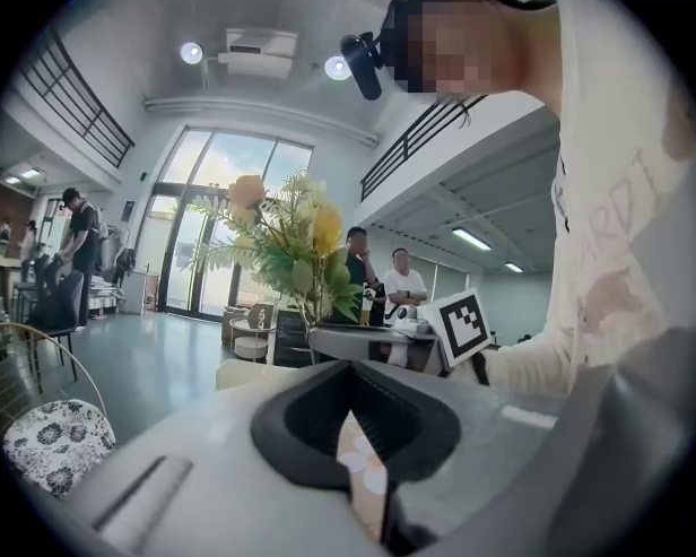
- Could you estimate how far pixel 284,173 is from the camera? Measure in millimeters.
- 3218 millimeters
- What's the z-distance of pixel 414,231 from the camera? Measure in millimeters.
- 3515 millimeters
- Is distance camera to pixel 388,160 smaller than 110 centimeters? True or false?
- false
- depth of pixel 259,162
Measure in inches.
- 119.3 inches
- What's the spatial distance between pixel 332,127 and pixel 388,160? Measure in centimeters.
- 170.8 centimeters
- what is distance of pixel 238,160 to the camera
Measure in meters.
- 2.868 meters
